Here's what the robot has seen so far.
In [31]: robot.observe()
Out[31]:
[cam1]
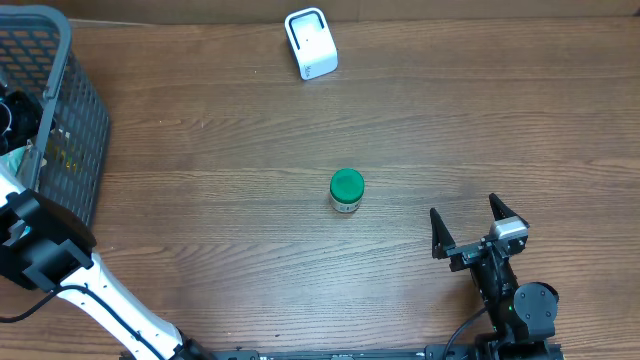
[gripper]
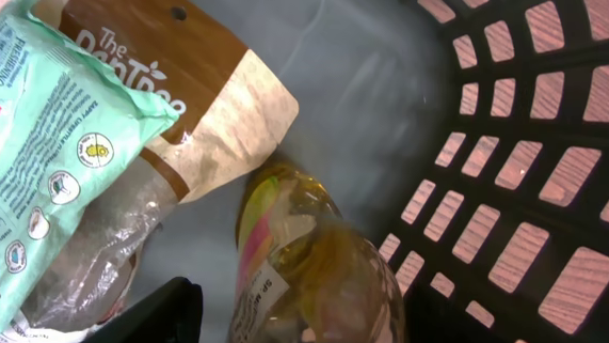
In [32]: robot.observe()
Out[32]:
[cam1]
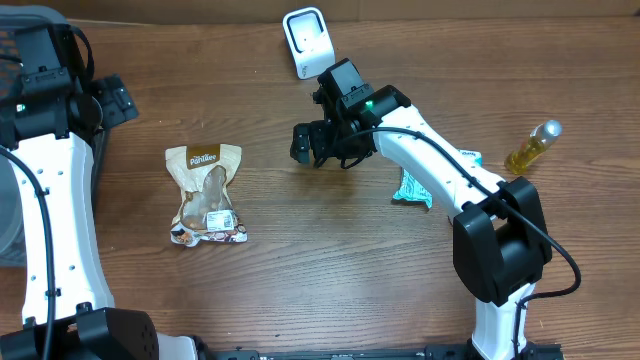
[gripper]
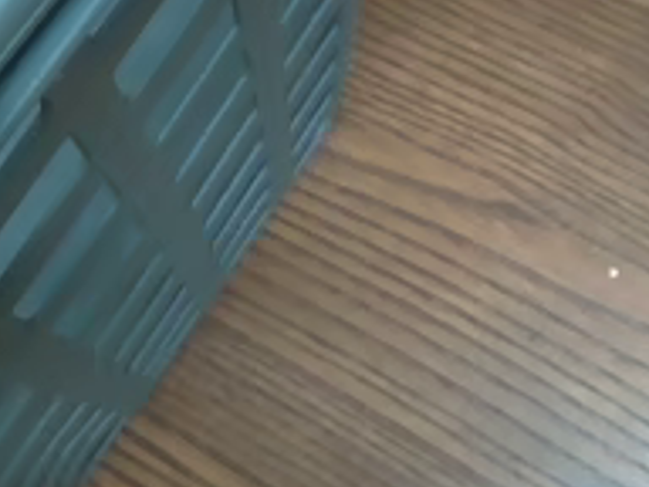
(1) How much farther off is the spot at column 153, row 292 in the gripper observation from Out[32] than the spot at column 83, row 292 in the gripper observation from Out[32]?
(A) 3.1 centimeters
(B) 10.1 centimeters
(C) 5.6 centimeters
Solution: C
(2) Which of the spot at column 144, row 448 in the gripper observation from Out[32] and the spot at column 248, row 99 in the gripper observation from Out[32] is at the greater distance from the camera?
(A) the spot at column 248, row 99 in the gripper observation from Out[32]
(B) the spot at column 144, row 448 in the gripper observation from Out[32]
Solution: B
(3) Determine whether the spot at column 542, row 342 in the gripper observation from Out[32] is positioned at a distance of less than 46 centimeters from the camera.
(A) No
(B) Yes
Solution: B
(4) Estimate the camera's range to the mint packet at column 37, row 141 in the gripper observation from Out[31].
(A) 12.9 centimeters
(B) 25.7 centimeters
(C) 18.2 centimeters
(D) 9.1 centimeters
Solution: A
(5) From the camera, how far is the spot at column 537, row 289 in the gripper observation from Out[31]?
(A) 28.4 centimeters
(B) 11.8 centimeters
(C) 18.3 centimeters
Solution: B
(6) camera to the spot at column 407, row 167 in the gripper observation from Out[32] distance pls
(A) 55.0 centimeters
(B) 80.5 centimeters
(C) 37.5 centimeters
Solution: C
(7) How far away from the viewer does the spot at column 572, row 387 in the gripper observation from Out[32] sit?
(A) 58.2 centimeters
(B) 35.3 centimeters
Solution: B
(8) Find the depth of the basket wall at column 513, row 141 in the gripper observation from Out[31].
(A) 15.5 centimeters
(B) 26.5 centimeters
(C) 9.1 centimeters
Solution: A
